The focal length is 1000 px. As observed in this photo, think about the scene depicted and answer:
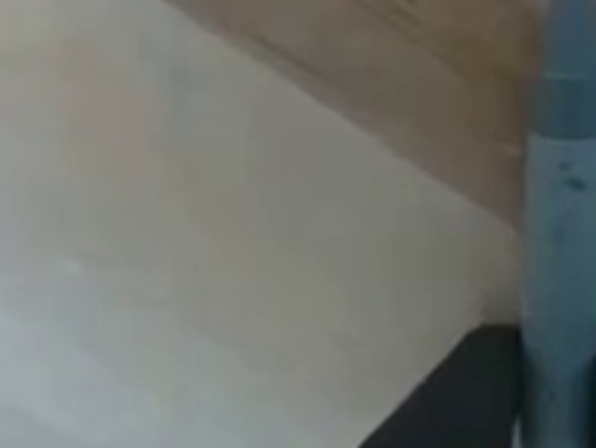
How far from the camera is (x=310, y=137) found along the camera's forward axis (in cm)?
9.0

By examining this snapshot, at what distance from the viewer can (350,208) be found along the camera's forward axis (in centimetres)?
9.2

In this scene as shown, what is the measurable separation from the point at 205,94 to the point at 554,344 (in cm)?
3.9

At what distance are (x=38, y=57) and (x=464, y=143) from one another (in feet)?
0.122

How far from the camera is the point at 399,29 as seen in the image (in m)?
0.084

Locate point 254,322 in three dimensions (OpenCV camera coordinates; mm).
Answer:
(-4, 9, 98)

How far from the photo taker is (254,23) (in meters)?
0.086

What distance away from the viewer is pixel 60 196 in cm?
9.4

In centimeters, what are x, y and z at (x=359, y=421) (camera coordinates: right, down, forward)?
(0.6, 2.0, 10.1)

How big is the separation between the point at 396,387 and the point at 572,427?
0.018m

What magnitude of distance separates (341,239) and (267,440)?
2.3cm

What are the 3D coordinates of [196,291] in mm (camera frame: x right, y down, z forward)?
(-9, 6, 97)

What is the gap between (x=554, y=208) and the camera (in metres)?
0.087

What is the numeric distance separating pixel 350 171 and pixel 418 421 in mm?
23

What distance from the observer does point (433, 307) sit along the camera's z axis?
9.6 cm

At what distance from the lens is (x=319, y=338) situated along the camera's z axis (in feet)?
0.321

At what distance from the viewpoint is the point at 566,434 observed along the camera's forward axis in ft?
0.310

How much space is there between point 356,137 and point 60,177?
2.7 cm
